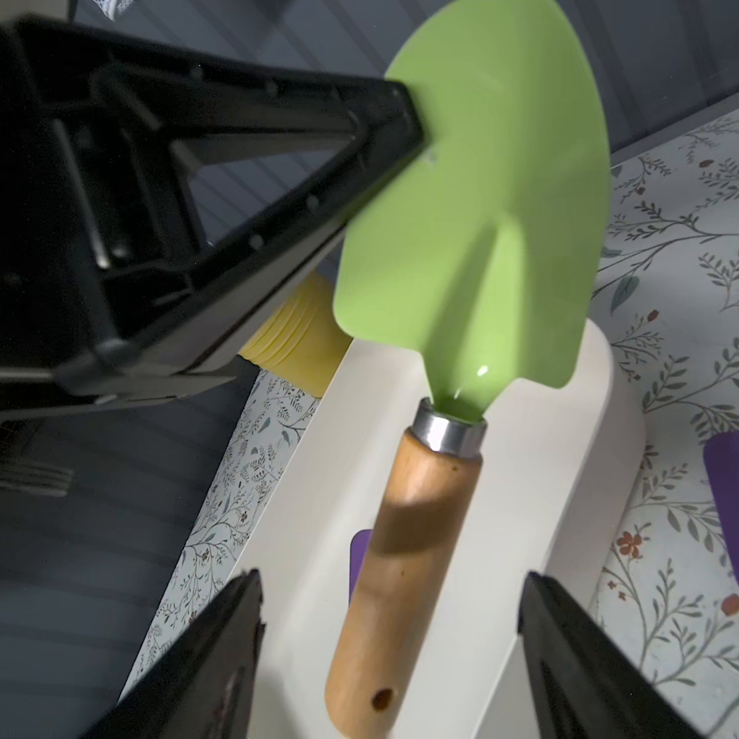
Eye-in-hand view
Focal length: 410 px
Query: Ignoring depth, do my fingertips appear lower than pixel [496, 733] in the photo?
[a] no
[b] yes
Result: [a]
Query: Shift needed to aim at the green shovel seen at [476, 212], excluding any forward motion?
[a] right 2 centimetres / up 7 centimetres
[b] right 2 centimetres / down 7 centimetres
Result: [a]
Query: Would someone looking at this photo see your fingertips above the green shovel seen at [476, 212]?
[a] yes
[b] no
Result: [b]
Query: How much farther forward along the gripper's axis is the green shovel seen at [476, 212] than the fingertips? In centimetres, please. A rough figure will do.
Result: 4 centimetres
